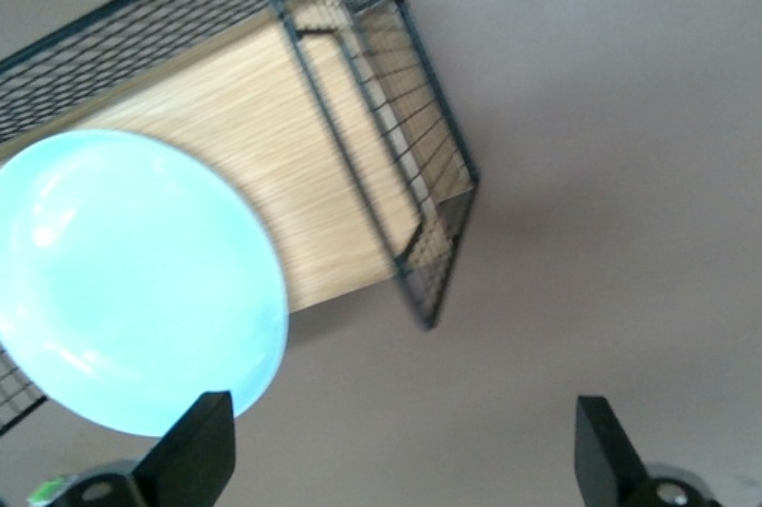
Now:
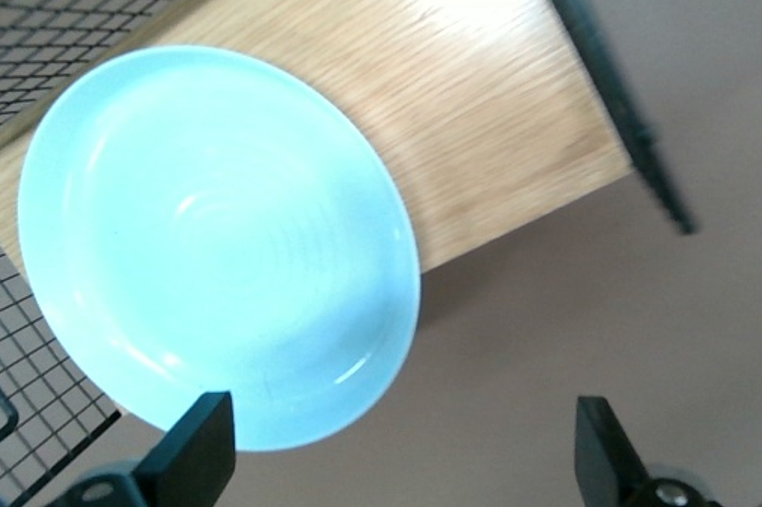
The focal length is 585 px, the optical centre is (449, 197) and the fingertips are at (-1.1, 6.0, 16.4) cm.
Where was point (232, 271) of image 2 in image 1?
[145, 297]
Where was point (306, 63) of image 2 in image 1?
[214, 148]
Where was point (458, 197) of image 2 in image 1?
[323, 259]
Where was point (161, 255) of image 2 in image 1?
[87, 280]
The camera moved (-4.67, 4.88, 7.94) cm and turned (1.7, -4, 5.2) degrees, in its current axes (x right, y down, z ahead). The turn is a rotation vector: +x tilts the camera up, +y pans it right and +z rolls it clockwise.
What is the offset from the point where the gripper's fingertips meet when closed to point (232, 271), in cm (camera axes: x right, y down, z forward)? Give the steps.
Match in image 1: (145, 297)
Lens distortion: small
With the camera's turn undone = (145, 297) rotated by (-1.7, 4, -5.2) degrees = (204, 336)
Disparity in y = 336 - 271 = 65 px
Pixels from centre = 336 - 197 = 139 px
Depth = (focal length * move down - pixels from centre * move ahead) / disparity = (585 * 4.88 - 139 * 7.94) / 65 = (2854.8 - 1103.66) / 65 = 1751.14 / 65 = 26.9 cm
Right of the camera = (x - centre x) * depth / focal length = (232 - 449) * 26.9 / 585 = -10.0 cm
Down from the camera = (y - centre y) * depth / focal length = (271 - 197) * 26.9 / 585 = 3.4 cm
Offset = (right, down, depth) - fingertips = (-10.0, 3.4, 26.9) - (-1.1, 6.0, 16.4) = (-8.9, -2.6, 10.5) cm
Between the fingers? no
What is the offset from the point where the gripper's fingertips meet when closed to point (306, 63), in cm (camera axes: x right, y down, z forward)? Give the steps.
Match in image 1: (214, 148)
Lens distortion: small
With the camera's turn undone = (214, 148) rotated by (-1.7, 4, -5.2) degrees = (258, 186)
Disparity in y = 186 - 63 = 123 px
Pixels from centre = 186 - 197 = -11 px
Depth = (focal length * move down - pixels from centre * move ahead) / disparity = (585 * 4.88 - (-11) * 7.94) / 123 = (2854.8 - (-87.34)) / 123 = 2942.14 / 123 = 23.9 cm
Right of the camera = (x - centre x) * depth / focal length = (306 - 449) * 23.9 / 585 = -5.8 cm
Down from the camera = (y - centre y) * depth / focal length = (63 - 197) * 23.9 / 585 = -5.5 cm
Offset = (right, down, depth) - fingertips = (-5.8, -5.5, 23.9) - (-1.1, 6.0, 16.4) = (-4.7, -11.5, 7.5) cm
Between the fingers? no
